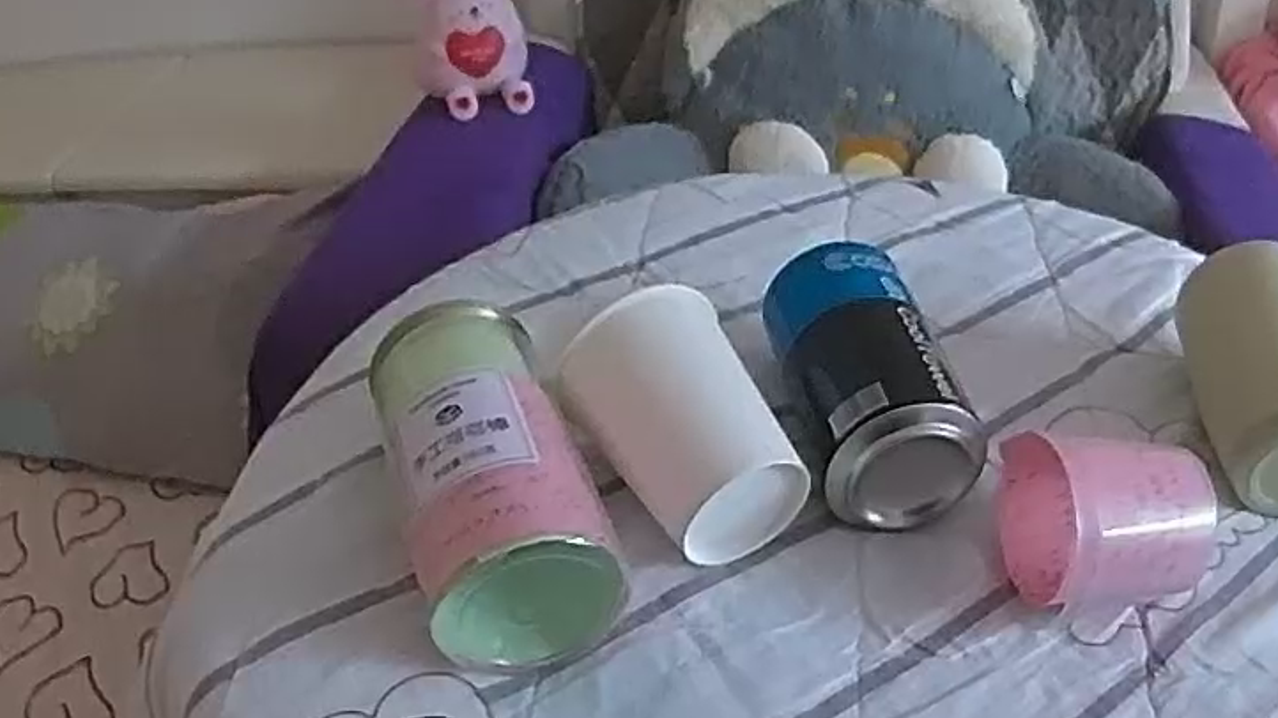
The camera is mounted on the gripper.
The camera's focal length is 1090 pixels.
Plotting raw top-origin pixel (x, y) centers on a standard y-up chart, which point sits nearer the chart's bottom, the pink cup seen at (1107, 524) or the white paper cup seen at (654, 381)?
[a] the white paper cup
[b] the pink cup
a
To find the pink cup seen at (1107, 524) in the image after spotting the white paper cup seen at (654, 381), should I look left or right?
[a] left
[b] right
b
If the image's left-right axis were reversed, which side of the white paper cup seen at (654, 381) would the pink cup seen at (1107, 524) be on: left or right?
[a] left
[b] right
a
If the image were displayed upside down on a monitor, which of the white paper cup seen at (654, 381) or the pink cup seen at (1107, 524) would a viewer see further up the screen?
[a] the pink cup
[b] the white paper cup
a
